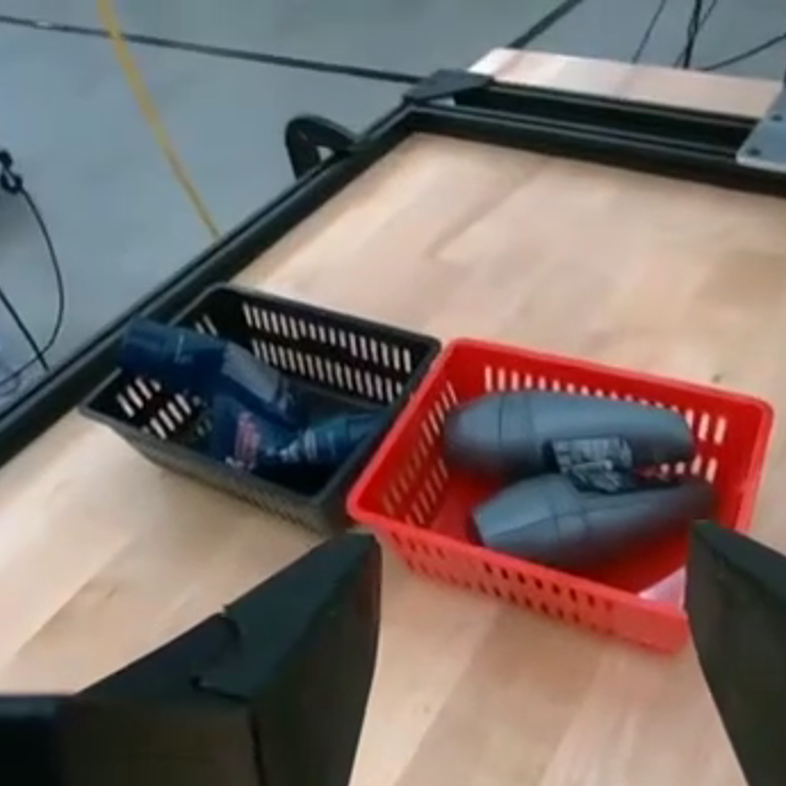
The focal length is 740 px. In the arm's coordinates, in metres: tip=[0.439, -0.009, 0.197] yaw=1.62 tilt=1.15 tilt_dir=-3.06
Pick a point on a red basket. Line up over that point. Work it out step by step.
Red basket: at (582, 493)
Going straight down, the gripper lands: below the image
Gap right in the image ≈ 0.029 m
Gap up in the image ≈ 0.135 m
Image right, in the arm's axes = (cos(yaw), sin(yaw)) = (cos(1.62), sin(1.62)) = (-0.049, 0.999)
Image up, in the arm's axes = (-sin(yaw), cos(yaw)) = (-0.999, -0.049)
Move = gap right × image right + gap up × image up = 0.029 × (-0.049, 0.999) + 0.135 × (-0.999, -0.049) = (-0.136, 0.022) m
Target = tip + move = (0.439, -0.009) + (-0.136, 0.022) = (0.303, 0.013) m
Length of the move = √((-0.136)² + 0.022²) = 0.138 m
Lined up before moving (within 0.02 m)? 0.138 ≥ 0.02, so no
